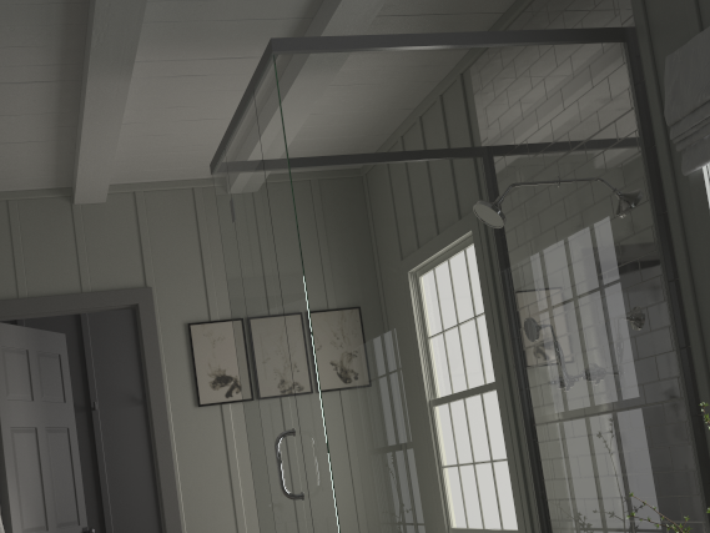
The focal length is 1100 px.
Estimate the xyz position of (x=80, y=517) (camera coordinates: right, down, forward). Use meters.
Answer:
(-1.60, 1.45, 6.27)

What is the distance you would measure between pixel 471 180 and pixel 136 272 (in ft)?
9.84

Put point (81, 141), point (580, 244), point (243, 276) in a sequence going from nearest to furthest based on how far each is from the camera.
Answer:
1. point (580, 244)
2. point (243, 276)
3. point (81, 141)

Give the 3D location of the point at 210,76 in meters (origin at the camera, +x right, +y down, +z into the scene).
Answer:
(-0.61, -0.80, 4.73)

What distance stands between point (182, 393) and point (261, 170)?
257 cm

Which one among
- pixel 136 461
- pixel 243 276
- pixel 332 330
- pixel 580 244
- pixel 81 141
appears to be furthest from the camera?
pixel 136 461

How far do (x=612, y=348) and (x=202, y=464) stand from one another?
3019 mm

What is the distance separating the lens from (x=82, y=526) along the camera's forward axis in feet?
20.6

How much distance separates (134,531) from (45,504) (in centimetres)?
112

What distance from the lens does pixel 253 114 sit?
3.67 metres

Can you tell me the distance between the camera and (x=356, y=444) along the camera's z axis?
316 cm

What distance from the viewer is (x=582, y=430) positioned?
337 cm

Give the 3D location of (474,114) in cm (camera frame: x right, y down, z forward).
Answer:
(37, -47, 349)

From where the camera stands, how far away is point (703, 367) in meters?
3.40

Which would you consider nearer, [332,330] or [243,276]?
[332,330]

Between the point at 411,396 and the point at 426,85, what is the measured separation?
966 millimetres

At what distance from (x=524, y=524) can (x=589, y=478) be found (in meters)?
0.26

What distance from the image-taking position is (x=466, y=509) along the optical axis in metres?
3.21

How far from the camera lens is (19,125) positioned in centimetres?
496

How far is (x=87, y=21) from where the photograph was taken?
4.02 m

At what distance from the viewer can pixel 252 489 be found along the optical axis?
5.91 m

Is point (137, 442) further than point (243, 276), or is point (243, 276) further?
point (137, 442)
